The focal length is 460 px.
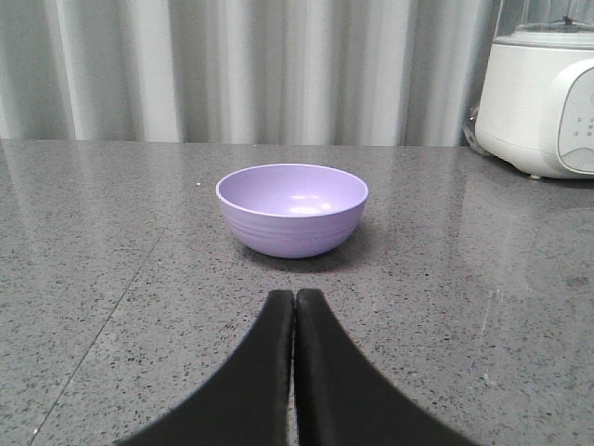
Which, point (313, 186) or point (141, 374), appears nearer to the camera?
point (141, 374)

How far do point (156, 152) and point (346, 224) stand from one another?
16.88 inches

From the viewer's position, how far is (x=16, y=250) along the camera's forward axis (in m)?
0.412

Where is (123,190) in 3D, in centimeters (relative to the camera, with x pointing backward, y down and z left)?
(-55.0, -2.1, 20.3)

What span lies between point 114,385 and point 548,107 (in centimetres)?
53.9

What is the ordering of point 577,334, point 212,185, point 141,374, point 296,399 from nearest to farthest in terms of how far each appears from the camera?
point 296,399, point 141,374, point 577,334, point 212,185

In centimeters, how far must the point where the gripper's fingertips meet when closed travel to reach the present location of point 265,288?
23.9

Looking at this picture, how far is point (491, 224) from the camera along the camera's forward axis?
0.475m

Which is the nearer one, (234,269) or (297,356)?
(297,356)

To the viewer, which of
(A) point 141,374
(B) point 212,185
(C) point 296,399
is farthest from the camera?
(B) point 212,185

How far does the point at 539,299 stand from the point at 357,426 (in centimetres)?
33.8

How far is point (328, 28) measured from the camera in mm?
701

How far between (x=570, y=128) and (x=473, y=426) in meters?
0.430

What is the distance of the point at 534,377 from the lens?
0.274 m

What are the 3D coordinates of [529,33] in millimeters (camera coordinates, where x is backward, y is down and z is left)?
(-595, -224, -299)

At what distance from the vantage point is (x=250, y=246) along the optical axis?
1.266ft

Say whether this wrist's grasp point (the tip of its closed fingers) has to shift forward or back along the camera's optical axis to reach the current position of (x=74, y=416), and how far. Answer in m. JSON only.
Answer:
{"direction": "forward", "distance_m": 0.124}

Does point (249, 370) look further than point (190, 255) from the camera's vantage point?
No

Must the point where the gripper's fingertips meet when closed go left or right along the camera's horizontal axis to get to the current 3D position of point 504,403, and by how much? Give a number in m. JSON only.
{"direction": "right", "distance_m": 0.114}

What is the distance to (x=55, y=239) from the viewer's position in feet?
1.417

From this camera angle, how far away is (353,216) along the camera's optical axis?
0.370 metres

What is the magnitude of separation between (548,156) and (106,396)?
54.3 centimetres

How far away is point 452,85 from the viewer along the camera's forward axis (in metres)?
0.752

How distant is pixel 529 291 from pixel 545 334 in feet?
0.177

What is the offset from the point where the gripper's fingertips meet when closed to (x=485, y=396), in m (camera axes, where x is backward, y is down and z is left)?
(-0.140, 0.075, -0.106)

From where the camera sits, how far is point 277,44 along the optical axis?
0.734 metres

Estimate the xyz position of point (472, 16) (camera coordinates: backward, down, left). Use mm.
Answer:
(-695, -288, -265)
